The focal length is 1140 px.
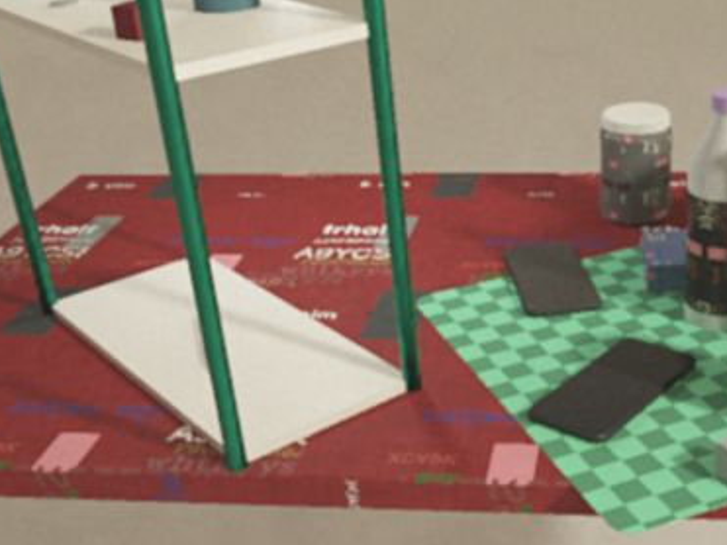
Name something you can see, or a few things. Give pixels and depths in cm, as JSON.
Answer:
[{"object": "bottle", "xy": [724, 214], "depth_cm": 93.3}, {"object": "phone", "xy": [612, 391], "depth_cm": 89.2}]

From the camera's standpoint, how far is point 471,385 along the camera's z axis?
94.4 cm

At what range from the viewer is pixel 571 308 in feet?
3.396

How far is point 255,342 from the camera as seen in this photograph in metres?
1.037

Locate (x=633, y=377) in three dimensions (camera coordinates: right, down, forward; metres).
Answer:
(0.218, 0.085, 0.908)

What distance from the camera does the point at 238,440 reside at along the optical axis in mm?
856

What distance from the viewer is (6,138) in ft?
3.554

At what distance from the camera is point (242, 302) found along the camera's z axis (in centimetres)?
111.5

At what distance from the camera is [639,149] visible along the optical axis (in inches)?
45.96

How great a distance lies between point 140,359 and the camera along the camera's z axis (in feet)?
3.379
